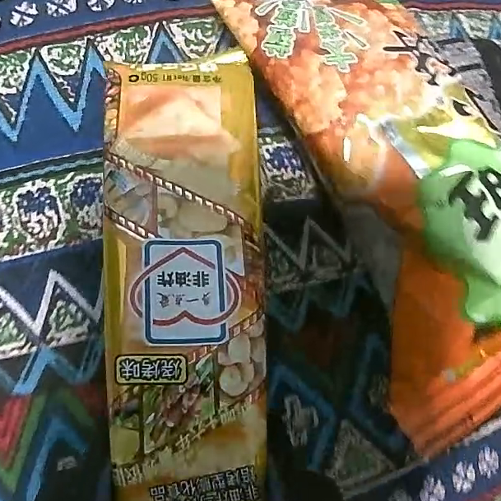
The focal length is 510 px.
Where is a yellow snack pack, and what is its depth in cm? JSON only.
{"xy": [186, 299], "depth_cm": 10.8}
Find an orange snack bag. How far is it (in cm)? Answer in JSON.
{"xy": [442, 211], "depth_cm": 12.0}
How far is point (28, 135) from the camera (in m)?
0.162
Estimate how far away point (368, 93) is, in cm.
13.0
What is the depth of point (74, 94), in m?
0.165
